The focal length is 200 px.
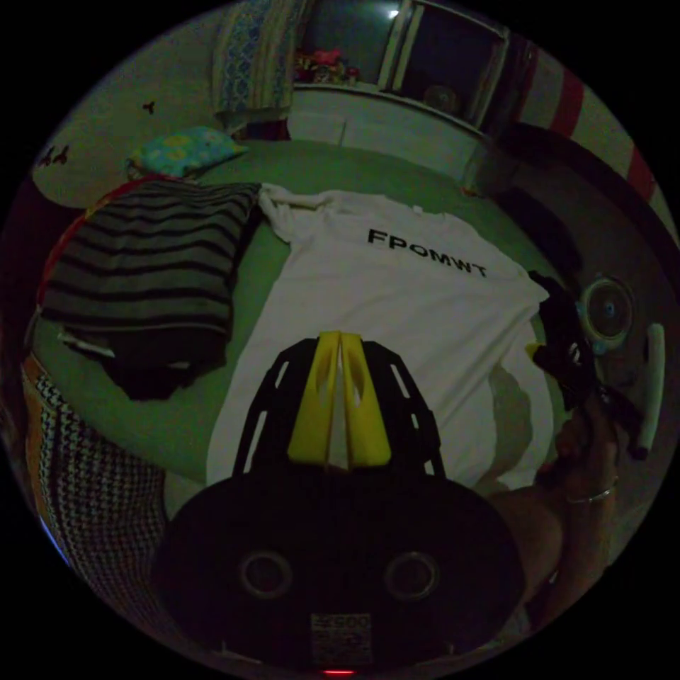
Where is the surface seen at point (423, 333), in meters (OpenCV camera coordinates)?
(0.193, -0.035, 0.462)

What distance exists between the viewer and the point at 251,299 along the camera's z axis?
0.434 meters

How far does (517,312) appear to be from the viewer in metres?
0.530

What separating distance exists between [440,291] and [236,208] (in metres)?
0.608

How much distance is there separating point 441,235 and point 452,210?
465 millimetres

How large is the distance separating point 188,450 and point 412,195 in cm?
135.8

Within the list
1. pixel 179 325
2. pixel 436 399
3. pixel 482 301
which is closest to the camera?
pixel 179 325

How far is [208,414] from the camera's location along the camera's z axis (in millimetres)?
336

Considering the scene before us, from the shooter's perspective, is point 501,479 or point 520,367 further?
point 520,367

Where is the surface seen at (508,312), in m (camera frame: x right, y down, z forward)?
(0.553, -0.118, 0.530)

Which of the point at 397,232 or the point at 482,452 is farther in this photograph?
the point at 397,232

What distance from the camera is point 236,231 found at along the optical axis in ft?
1.328

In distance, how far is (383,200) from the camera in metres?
0.712

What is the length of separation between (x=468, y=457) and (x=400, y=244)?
0.642 meters

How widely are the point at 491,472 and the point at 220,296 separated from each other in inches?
29.04

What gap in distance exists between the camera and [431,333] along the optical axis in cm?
46.6

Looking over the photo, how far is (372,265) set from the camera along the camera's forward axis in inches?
20.93

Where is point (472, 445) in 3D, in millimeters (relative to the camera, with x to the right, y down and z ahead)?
(292, 223, 366)

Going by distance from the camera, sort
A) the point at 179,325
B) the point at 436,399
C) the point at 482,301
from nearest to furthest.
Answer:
1. the point at 179,325
2. the point at 436,399
3. the point at 482,301

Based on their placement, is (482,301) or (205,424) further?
(482,301)

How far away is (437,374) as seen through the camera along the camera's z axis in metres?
0.423

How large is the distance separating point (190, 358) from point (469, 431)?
59.1cm

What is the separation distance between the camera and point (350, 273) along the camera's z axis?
0.504 meters
